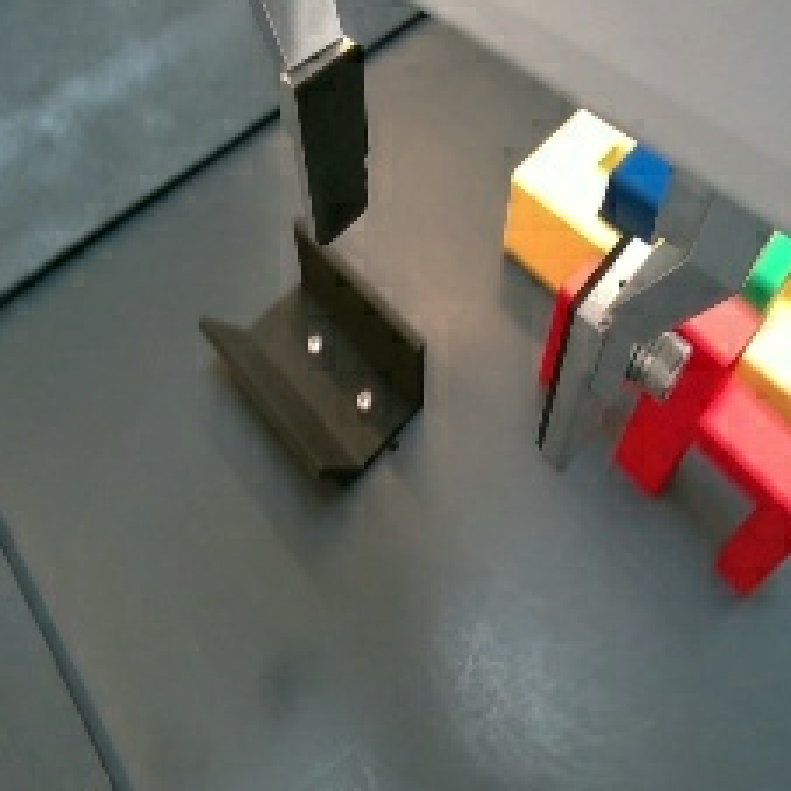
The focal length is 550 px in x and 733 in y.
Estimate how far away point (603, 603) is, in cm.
30.6
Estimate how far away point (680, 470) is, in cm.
34.2
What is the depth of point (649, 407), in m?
0.304
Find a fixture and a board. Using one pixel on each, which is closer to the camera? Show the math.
Fixture: at (323, 365), depth ≈ 37.3 cm
Board: at (463, 582), depth ≈ 31.2 cm
Comparison: 31.2 < 37.3
Answer: board
